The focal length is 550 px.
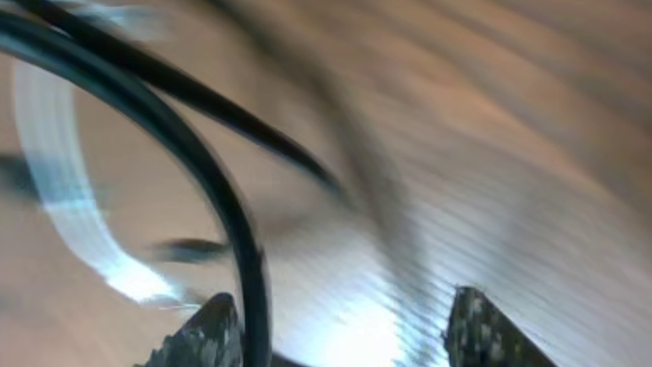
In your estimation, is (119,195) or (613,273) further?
(119,195)

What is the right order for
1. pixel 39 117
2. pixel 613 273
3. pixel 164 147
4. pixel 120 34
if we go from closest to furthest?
1. pixel 613 273
2. pixel 164 147
3. pixel 120 34
4. pixel 39 117

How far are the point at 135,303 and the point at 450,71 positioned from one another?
0.600 feet

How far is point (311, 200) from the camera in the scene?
0.720 feet

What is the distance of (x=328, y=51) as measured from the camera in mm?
220

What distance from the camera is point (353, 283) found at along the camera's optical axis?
207 millimetres

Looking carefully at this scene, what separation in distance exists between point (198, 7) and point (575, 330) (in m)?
0.21

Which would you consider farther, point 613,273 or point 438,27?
point 438,27

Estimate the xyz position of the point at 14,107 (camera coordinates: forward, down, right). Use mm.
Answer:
(339, -47, -193)

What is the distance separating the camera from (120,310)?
10.76 inches

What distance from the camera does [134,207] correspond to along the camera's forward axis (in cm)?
27.4

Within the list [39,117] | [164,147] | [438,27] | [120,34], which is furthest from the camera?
[39,117]

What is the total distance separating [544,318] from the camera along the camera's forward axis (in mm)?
171

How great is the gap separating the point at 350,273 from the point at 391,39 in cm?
8.9

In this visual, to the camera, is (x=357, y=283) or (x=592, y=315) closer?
(x=592, y=315)

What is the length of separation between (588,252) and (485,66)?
0.07 meters

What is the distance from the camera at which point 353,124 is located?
212 millimetres

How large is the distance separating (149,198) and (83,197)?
5.2cm

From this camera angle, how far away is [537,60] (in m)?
0.18

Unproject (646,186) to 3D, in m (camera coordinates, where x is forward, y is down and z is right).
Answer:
(0.159, 0.001, 0.094)

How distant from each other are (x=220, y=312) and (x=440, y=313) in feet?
0.38

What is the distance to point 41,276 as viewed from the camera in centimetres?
31.0

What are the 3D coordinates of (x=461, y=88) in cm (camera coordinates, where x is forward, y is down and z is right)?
(19.0, -3.3, 4.8)
